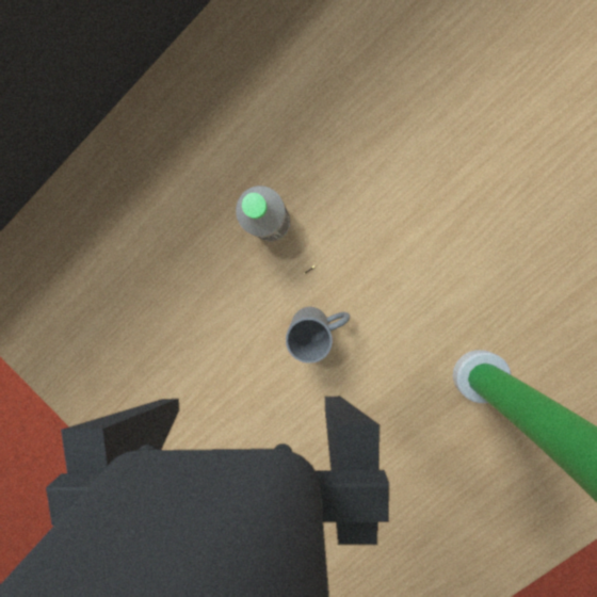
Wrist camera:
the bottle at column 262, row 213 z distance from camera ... 39.0 centimetres
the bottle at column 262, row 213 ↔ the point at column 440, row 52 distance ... 40.6 centimetres
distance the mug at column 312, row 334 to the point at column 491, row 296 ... 31.4 centimetres
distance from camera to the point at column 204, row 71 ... 51.3 centimetres
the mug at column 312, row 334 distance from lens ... 54.9 centimetres
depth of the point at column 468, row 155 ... 50.6 centimetres
